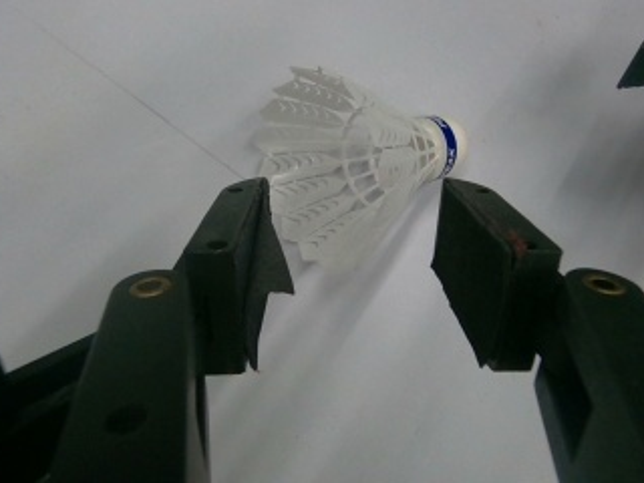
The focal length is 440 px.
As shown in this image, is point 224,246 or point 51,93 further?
point 51,93

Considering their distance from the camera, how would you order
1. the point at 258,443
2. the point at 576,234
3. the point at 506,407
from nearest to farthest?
1. the point at 258,443
2. the point at 506,407
3. the point at 576,234

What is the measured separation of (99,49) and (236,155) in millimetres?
64

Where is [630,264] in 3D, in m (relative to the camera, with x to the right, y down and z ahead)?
(0.148, 0.011, 0.204)

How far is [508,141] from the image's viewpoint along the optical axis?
0.668 ft

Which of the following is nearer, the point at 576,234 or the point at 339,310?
the point at 339,310

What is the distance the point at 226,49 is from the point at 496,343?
155mm

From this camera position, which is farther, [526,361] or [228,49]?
[228,49]

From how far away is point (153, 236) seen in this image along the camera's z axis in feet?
0.496

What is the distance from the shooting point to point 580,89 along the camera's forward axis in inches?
8.83

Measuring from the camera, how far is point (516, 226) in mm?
84

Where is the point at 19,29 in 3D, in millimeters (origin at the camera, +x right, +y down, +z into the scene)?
(-109, -76, 157)

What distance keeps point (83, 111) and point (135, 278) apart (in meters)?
0.106

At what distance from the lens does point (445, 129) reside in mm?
161

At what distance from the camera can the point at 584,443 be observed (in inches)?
2.34

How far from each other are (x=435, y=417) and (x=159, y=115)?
0.499ft

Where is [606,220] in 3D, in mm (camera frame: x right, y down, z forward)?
(138, -10, 207)

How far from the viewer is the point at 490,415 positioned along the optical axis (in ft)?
0.546

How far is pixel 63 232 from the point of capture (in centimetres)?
14.4

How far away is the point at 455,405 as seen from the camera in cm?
16.4

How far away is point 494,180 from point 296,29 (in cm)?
11.0

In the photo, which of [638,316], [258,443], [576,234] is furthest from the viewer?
[576,234]

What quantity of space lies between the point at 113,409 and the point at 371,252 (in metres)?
0.127
